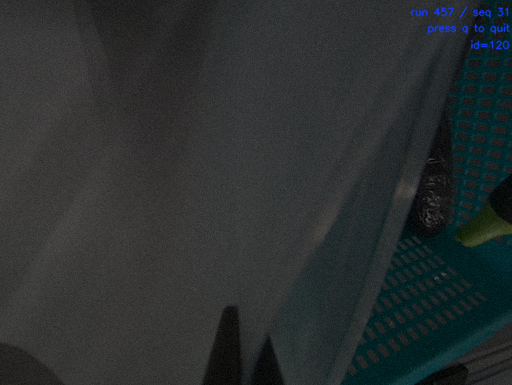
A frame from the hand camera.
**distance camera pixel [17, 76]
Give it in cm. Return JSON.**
{"answer_cm": 14.7}

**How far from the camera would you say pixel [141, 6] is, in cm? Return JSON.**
{"answer_cm": 16.4}

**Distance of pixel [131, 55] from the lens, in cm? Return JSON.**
{"answer_cm": 17.0}

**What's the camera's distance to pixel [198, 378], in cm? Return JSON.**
{"answer_cm": 17.5}

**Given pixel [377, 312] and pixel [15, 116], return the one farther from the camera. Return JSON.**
{"answer": "pixel [377, 312]"}

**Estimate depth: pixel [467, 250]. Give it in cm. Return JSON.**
{"answer_cm": 32.7}

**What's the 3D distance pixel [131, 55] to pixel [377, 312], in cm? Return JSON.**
{"answer_cm": 26.7}

